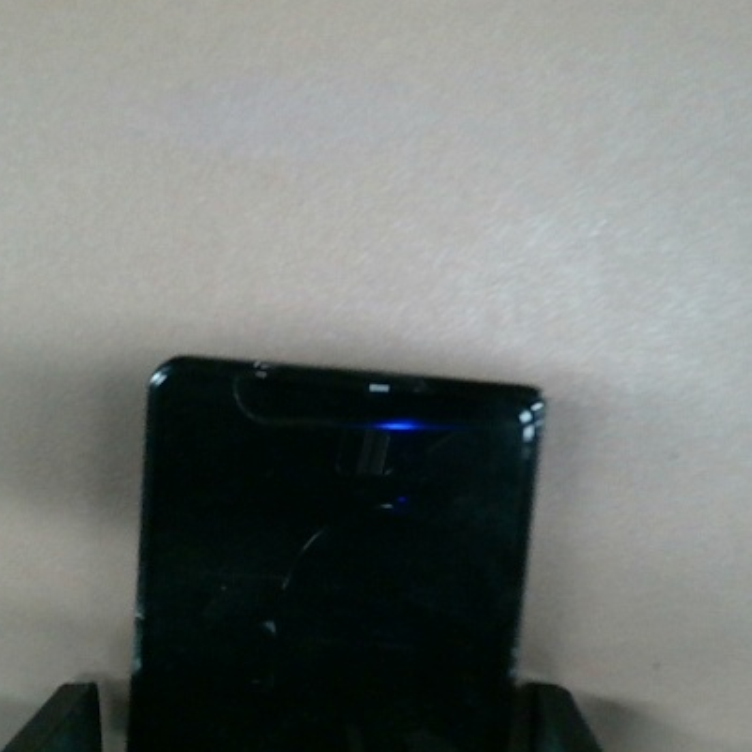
Reaching the long slim black phone at (336, 606) means the fingers travel 0.005 m to the right, 0.034 m up and 0.030 m back.
